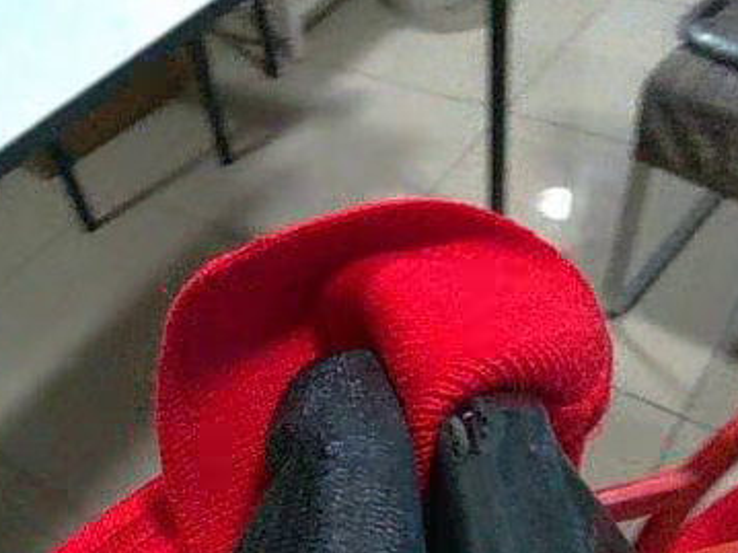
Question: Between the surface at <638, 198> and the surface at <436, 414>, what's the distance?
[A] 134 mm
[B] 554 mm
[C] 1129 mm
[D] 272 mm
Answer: [C] 1129 mm

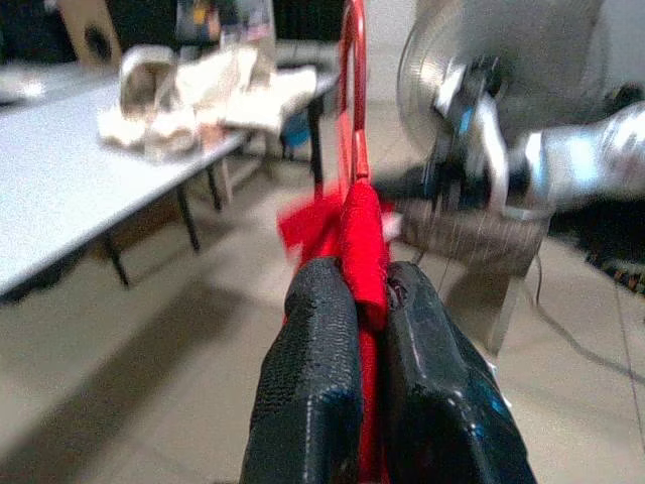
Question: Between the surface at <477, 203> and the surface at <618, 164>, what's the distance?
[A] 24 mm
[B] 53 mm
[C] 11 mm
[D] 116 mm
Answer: [D] 116 mm

